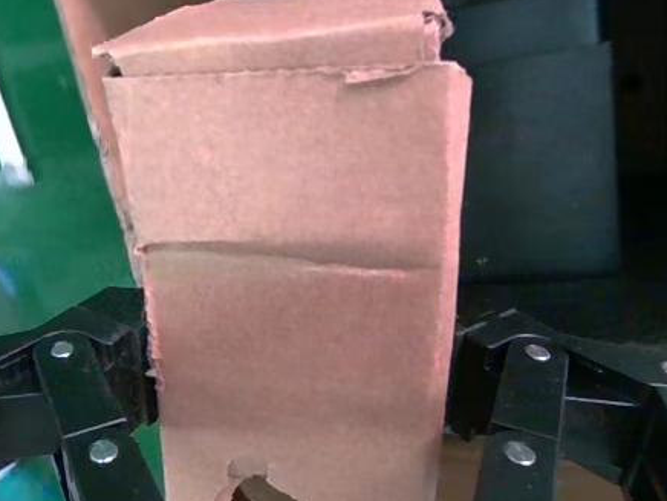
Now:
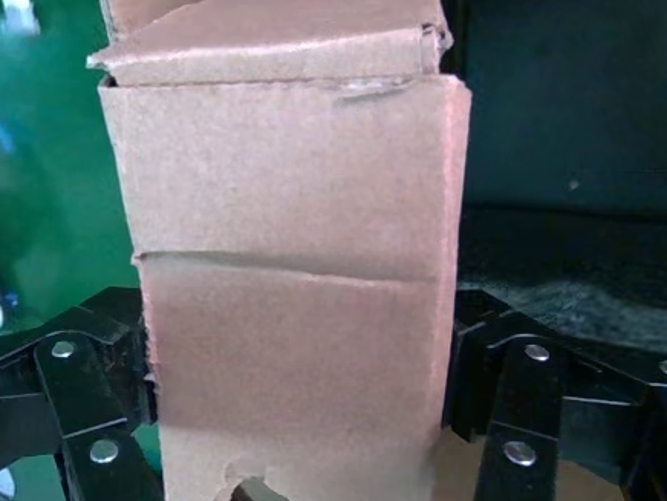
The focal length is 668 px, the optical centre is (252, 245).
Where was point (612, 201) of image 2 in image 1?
[515, 268]
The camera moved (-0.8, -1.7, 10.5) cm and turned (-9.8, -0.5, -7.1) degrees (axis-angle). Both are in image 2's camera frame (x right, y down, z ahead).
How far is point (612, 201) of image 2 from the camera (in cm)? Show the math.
Match in image 1: (515, 268)
Lens distortion: small
Without the rotation = (515, 268) rotated by (9.8, 0.5, 7.1) degrees = (525, 187)
Shift in x = 525 - 612 = -87 px
Pixels from centre = 525 - 252 = 273 px
Depth = (focal length · move right - pixels from centre · move ahead) / shift = (668 · (-0.8) - 273 · 10.5) / (-87) = (-534.4 - 2866.5) / (-87) = -3400.9 / (-87) = 39.1 cm
